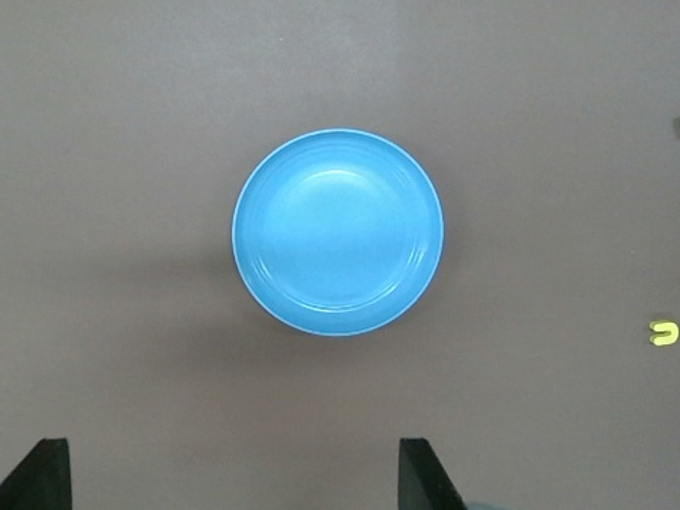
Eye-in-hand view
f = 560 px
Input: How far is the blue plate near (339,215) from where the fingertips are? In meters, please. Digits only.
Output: 0.389
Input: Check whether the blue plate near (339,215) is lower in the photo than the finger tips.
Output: no
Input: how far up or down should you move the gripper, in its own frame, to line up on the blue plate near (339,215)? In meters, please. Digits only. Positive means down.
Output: -0.053
